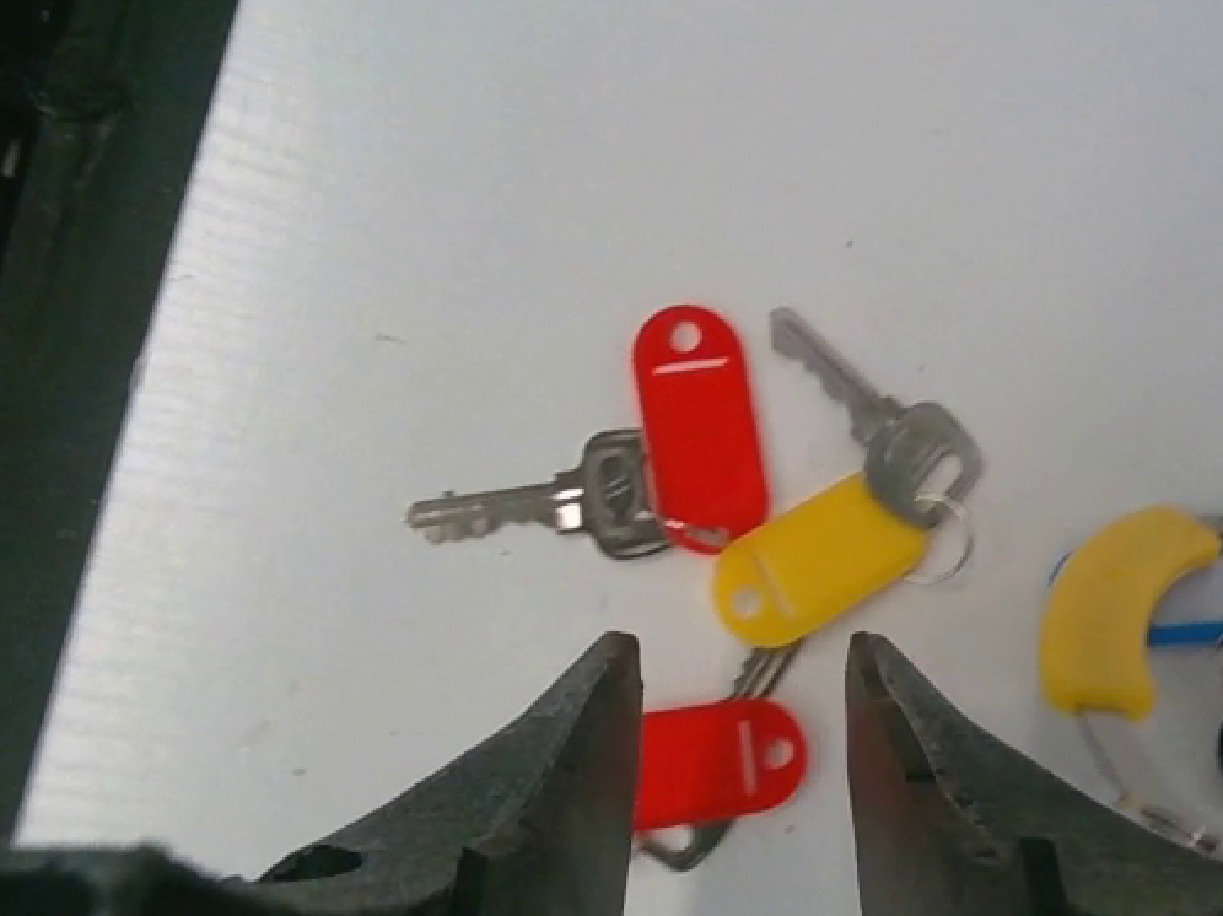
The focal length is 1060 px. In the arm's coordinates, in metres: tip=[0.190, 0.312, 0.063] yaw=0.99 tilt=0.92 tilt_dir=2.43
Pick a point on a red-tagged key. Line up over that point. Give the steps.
Red-tagged key: at (696, 413)
Where the gripper would land: (691, 629)
Error right in the image ≈ 0.001 m
Error up in the image ≈ 0.041 m
Image right, in the arm's axes = (cos(yaw), sin(yaw)) = (cos(0.99), sin(0.99)) = (0.549, 0.836)
Image up, in the arm's axes = (-sin(yaw), cos(yaw)) = (-0.836, 0.549)
Move = error right × image right + error up × image up = 0.001 × (0.549, 0.836) + 0.041 × (-0.836, 0.549) = (-0.034, 0.023) m
Goal = tip + move = (0.190, 0.312) + (-0.034, 0.023) = (0.156, 0.335) m
Length of the move = √((-0.034)² + 0.023²) = 0.041 m
Lined up to begin with (within 0.02 m)? 0.041 ≥ 0.02, so no
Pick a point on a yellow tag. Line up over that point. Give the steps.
Yellow tag: at (833, 548)
Where the gripper would land: (691, 629)
Error right in the image ≈ 0.027 m
Error up in the image ≈ 0.015 m
Image right, in the arm's axes = (cos(yaw), sin(yaw)) = (cos(0.99), sin(0.99)) = (0.549, 0.836)
Image up, in the arm's axes = (-sin(yaw), cos(yaw)) = (-0.836, 0.549)
Move = error right × image right + error up × image up = 0.027 × (0.549, 0.836) + 0.015 × (-0.836, 0.549) = (0.002, 0.031) m
Goal = tip + move = (0.190, 0.312) + (0.002, 0.031) = (0.192, 0.343) m
Length of the move = √(0.002² + 0.031²) = 0.031 m
Lined up to begin with (within 0.02 m)? 0.031 ≥ 0.02, so no
